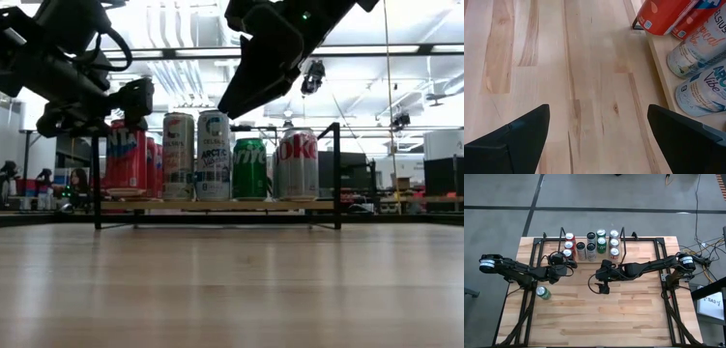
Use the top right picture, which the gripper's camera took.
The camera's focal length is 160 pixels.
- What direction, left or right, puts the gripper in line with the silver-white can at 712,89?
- Right
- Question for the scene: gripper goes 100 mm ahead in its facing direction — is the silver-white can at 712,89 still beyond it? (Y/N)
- N
